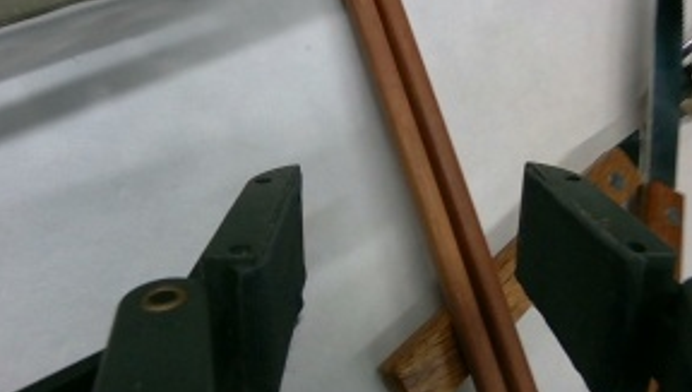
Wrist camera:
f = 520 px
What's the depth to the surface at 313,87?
approx. 5.6 in

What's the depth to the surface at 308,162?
approx. 5.4 in

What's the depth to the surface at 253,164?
approx. 5.2 in

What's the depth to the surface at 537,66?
approx. 6.6 in

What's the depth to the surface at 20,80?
approx. 4.7 in

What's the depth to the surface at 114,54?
approx. 5.0 in

